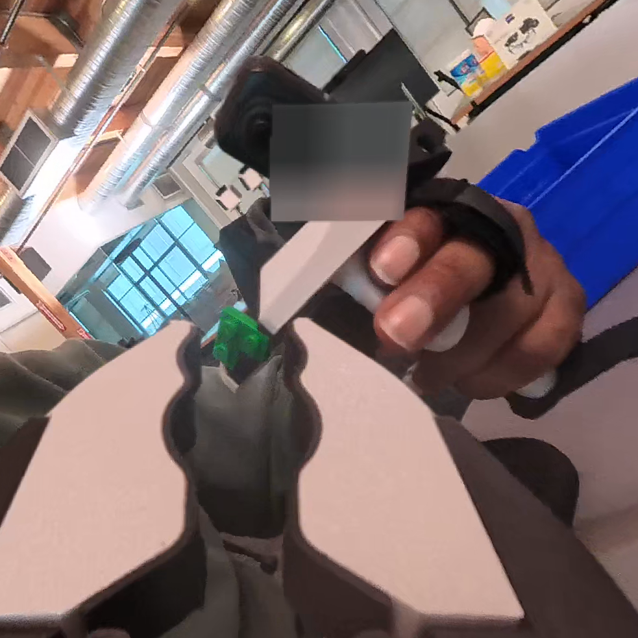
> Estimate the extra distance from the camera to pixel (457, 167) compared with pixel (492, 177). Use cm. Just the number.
63.1
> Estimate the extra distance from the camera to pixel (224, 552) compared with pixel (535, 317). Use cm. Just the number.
15.4
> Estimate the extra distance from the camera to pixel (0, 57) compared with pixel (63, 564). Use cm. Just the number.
335.3
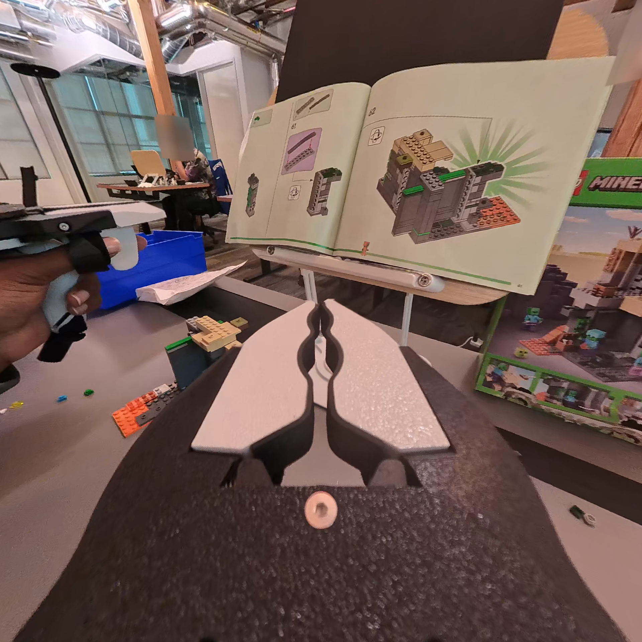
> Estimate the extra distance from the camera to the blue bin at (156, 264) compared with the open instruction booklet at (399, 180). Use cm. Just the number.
35.8
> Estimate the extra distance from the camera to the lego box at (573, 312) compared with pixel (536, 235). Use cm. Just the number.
6.2
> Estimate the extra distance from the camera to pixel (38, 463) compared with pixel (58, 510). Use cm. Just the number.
3.8
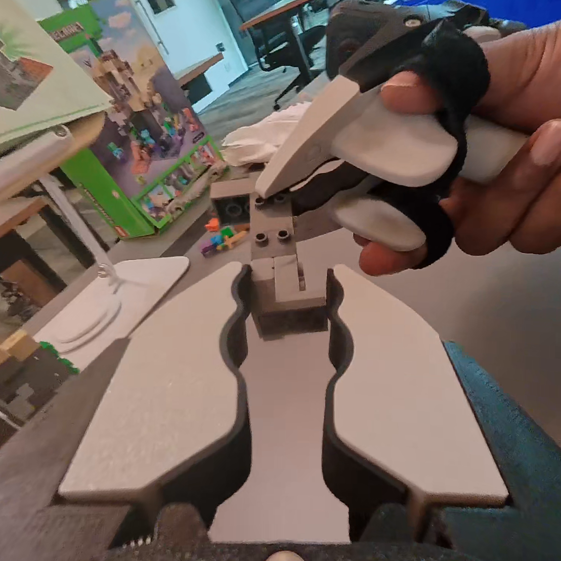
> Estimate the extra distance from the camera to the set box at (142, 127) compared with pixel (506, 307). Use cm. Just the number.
33.9
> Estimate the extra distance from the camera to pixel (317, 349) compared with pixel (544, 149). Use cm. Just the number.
12.5
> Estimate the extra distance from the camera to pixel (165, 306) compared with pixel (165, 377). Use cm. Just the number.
2.1
